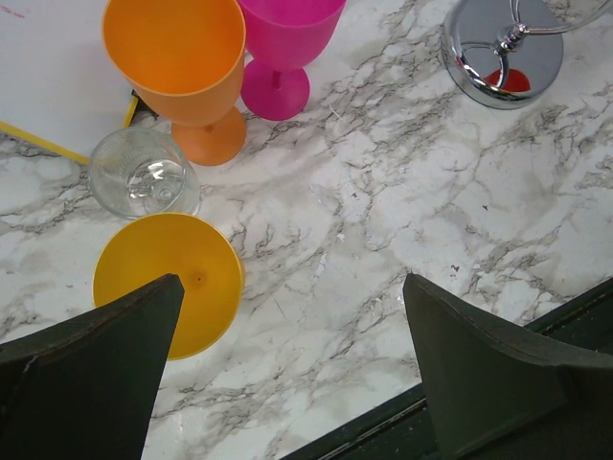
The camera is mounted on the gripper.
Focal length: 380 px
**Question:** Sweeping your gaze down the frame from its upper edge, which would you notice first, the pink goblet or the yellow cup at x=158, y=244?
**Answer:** the pink goblet

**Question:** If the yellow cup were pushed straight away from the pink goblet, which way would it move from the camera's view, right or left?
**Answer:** left

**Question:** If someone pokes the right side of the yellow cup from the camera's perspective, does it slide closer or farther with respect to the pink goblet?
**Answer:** farther

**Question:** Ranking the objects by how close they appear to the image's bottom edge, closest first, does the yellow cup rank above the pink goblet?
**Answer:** yes

